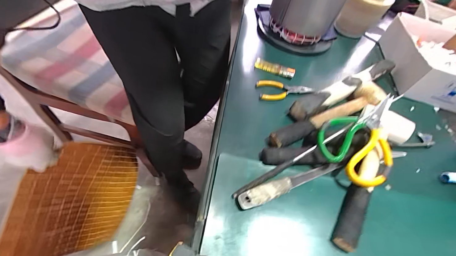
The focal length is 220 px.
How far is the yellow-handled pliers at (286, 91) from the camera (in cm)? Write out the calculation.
Edge pixels: (256, 87), (309, 87)
True span across the view ≈ 10.5 cm
Apparent span = 309 − 256 = 53 px
Depth = focal length × true span ÷ apparent span = 220 × 10.5 ÷ 53 = 43.6 cm
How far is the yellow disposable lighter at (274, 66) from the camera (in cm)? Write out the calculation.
Edge pixels: (254, 62), (294, 74)
True span across the view ≈ 9.0 cm
Apparent span = √((294 − 254)² + (74 − 62)²) = 42 px
Depth = focal length × true span ÷ apparent span = 220 × 9.0 ÷ 42 = 47.1 cm
